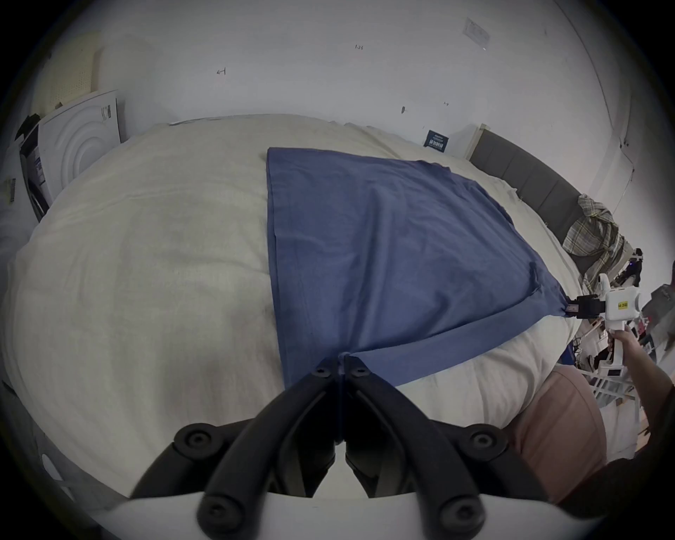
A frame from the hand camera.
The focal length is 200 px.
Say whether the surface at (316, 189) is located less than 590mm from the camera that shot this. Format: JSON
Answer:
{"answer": true}
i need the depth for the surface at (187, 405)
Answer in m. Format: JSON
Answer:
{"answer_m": 0.089}
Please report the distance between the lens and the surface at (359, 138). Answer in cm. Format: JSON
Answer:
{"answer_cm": 59.2}
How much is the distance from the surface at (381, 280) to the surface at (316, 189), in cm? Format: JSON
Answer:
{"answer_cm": 16.3}
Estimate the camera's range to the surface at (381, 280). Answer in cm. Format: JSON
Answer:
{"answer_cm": 18.6}
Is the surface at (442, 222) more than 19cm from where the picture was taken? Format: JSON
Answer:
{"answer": true}
